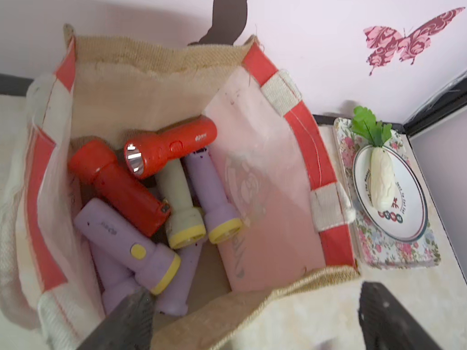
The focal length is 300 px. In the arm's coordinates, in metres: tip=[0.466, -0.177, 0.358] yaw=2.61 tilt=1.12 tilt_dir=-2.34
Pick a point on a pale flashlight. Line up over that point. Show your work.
Pale flashlight: pixel (178, 203)
Going straight down, the gripper lands at: (124, 340)
Offset right in the image: about 0.024 m
Offset up in the image: about 0.130 m
Image right, in the arm's axes = (cos(yaw), sin(yaw)) = (cos(2.61), sin(2.61)) = (-0.862, 0.507)
Image up, in the arm's axes = (-sin(yaw), cos(yaw)) = (-0.507, -0.862)
Move = offset right * image right + offset up * image up = 0.024 * (-0.862, 0.507) + 0.130 * (-0.507, -0.862) = (-0.087, -0.100) m
Goal = tip + move = (0.466, -0.177) + (-0.087, -0.100) = (0.379, -0.277) m
Length of the move = sqrt((-0.087)^2 + (-0.100)^2) = 0.133 m
Lined up to begin with (within 0.02 m)? 0.133 >= 0.02, so no
